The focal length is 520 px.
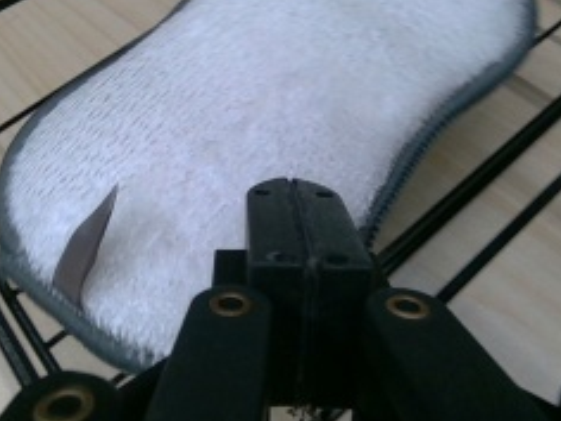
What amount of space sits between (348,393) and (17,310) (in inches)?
4.86

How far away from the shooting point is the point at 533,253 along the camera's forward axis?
0.167 metres

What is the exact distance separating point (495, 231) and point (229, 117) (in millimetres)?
95

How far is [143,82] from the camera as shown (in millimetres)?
136

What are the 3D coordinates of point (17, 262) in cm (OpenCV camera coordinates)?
(-6.2, 1.2, 11.7)

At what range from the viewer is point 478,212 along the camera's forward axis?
0.173m

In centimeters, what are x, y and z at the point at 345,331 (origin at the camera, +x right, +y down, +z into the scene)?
(0.9, 1.7, 7.6)

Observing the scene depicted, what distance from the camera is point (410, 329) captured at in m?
0.067

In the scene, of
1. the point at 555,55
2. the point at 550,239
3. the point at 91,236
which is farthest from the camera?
the point at 555,55

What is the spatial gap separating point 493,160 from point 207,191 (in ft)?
0.372

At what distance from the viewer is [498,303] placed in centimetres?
16.0

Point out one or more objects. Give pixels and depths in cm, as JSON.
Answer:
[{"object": "white bone-shaped sponge", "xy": [269, 86], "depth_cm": 13.5}]

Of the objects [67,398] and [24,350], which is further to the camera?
[24,350]

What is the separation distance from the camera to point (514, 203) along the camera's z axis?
0.175 m

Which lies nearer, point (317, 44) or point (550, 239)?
point (317, 44)

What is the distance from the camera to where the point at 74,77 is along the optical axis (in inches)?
8.01

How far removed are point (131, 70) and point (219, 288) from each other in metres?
0.090

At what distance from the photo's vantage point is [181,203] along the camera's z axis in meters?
0.114
